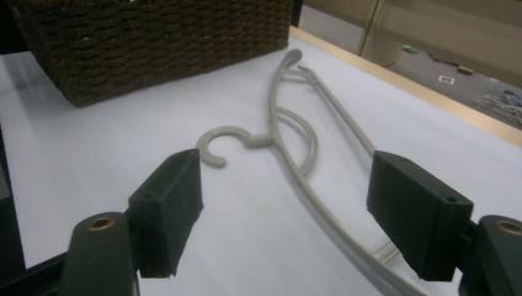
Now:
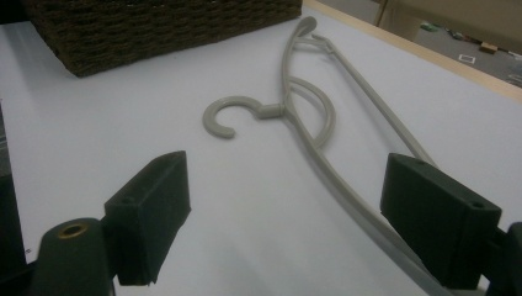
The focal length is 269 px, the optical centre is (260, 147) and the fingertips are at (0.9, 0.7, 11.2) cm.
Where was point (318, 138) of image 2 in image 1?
[302, 167]
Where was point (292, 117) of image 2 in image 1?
[279, 146]
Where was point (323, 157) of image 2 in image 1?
[307, 184]
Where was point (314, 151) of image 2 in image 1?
[299, 179]
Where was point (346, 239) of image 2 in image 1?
[328, 262]
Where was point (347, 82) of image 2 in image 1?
[330, 111]
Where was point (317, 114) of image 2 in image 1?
[301, 143]
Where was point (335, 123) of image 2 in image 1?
[318, 152]
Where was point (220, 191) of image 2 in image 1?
[213, 218]
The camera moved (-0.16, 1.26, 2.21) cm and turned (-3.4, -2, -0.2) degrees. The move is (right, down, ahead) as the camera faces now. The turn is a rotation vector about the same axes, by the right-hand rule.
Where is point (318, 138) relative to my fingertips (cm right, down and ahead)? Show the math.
Match in image 1: (302, 167)
Lens distortion: small
Corrected for the turn = (302, 167) rotated by (3.4, 2, 0.2) degrees = (312, 151)
Parallax in y = 151 - 138 = 13 px
Pixels from centre = 151 - 147 = 4 px
Depth = (focal length * move down - pixels from centre * move ahead) / parallax = (269 * 1.26 - 4 * 2.21) / 13 = (338.94 - 8.84) / 13 = 330.1 / 13 = 25.4 cm
Right of the camera = (x - centre x) * depth / focal length = (318 - 260) * 25.4 / 269 = 5.5 cm
Down from the camera = (y - centre y) * depth / focal length = (138 - 147) * 25.4 / 269 = -0.8 cm
Offset = (right, down, depth) - fingertips = (5.5, -0.8, 25.4) - (0.9, 0.7, 11.2) = (4.6, -1.5, 14.2) cm
Would closing now pinch that exact spot? no
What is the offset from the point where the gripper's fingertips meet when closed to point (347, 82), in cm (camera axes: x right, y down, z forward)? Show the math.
Match in image 1: (330, 111)
Lens distortion: small, but the parallax is too slight for a reliable depth
Depth by eye ~ 34.4 cm
Right of the camera ~ 11.2 cm
Down from the camera ~ -8.5 cm
Offset = (right, down, depth) - fingertips = (11.2, -8.5, 34.4) - (0.9, 0.7, 11.2) = (10.3, -9.2, 23.2) cm
Would closing now pinch that exact spot? no
